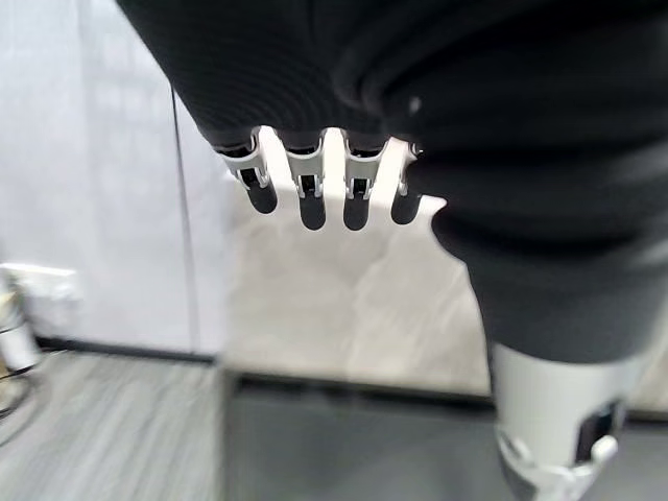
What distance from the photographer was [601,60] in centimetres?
4.1

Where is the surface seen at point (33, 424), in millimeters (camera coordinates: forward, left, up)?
(705, 673, -338)

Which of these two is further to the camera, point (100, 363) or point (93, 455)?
point (100, 363)

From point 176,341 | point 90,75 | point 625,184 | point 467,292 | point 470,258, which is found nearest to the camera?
point 625,184

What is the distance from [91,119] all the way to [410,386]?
0.723 m

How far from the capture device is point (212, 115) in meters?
0.072

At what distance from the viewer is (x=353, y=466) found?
1.643 feet

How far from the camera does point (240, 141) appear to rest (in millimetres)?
92

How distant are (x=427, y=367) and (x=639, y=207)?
34.9cm

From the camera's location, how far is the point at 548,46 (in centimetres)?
4.2

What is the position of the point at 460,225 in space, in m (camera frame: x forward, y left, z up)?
(0.069, -0.025, 0.009)

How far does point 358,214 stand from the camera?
0.539 ft

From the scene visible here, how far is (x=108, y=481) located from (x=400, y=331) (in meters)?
0.706

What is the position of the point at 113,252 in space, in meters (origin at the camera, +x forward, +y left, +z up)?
(0.768, 0.538, 0.040)

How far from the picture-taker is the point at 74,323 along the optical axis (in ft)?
2.758

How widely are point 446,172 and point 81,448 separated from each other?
933 mm

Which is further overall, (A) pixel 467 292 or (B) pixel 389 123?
(A) pixel 467 292

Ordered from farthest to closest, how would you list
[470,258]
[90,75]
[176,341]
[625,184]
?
[176,341] → [90,75] → [470,258] → [625,184]

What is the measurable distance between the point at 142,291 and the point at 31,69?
490 millimetres

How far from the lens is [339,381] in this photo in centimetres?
38.6

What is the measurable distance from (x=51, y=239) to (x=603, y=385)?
38.85 inches

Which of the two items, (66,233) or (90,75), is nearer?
(90,75)

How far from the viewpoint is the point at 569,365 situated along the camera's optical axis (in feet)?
0.246
